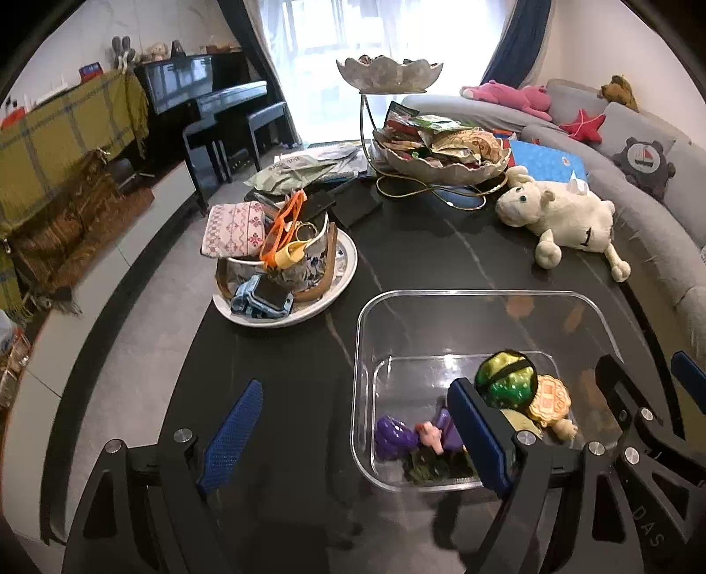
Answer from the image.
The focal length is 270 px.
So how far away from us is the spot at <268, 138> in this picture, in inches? Approximately 85.1 in.
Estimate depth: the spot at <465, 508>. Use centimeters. Approximately 17.7 cm.
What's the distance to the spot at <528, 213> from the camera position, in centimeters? Approximately 37.1 cm.
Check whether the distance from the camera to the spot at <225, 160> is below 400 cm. Yes.
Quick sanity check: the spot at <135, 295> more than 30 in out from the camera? Yes.
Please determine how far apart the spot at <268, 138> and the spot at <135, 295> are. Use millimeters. Approximately 1948 mm.
